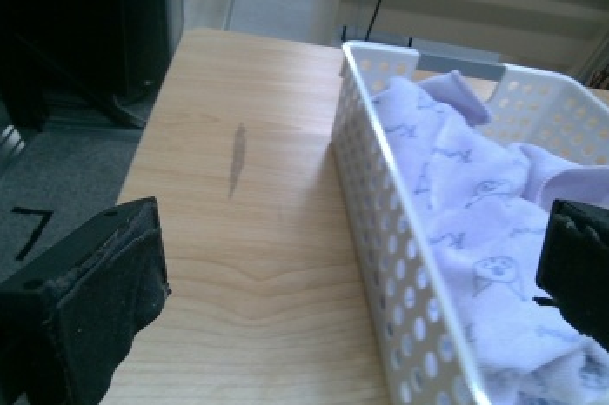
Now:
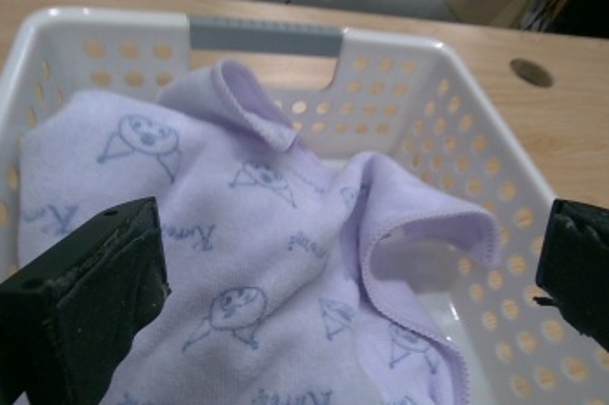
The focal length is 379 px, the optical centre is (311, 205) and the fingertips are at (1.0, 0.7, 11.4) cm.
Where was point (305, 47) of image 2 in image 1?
[482, 72]
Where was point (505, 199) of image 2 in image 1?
out of view
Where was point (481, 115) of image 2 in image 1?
[604, 116]
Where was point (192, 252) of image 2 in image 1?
[457, 165]
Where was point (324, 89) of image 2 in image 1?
[486, 102]
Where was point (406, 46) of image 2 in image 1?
[545, 76]
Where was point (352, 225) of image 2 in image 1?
[527, 174]
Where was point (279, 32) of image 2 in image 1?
[469, 61]
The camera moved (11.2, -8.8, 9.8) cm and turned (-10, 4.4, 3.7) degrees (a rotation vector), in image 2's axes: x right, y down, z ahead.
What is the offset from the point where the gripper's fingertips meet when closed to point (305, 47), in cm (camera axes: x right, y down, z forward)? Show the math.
In image 1: (482, 72)
Lens distortion: small
Corrected for the turn = (482, 72) rotated by (10, -4.4, -3.7) degrees = (449, -13)
Disparity in x = 449 − 305 = 144 px
Pixels from centre = 449 − 311 = 138 px
Depth = (focal length × move right − pixels from centre × move ahead) ÷ disparity = (379 × 11.2 − 138 × 9.8) ÷ 144 = (4244.8 − 1352.4) ÷ 144 = 2892.4 ÷ 144 = 20.1 cm
Right of the camera = (x − centre x) × depth ÷ focal length = (305 − 311) × 20.1 ÷ 379 = -0.3 cm
Down from the camera = (y − centre y) × depth ÷ focal length = (47 − 205) × 20.1 ÷ 379 = -8.4 cm
From the fingertips = (right, down, depth) − fingertips = (-0.3, -8.4, 20.1) − (1.0, 0.7, 11.4) = (-1.3, -9.1, 8.7) cm
Would the fingertips close on that exact spot? no
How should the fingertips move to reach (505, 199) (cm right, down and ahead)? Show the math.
In image 1: out of view, so can't triangulate
Depth ≈ 17.7 cm
Right of the camera = (x − centre x) × depth ÷ focal length = (505 − 311) × 17.7 ÷ 379 = 9.1 cm
Down from the camera = (y − centre y) × depth ÷ focal length = (199 − 205) × 17.7 ÷ 379 = -0.3 cm
From the fingertips = (right, down, depth) − fingertips = (9.1, -0.3, 17.7) − (1.0, 0.7, 11.4) = (8.1, -1.0, 6.3) cm
Would the fingertips close on that exact spot? no
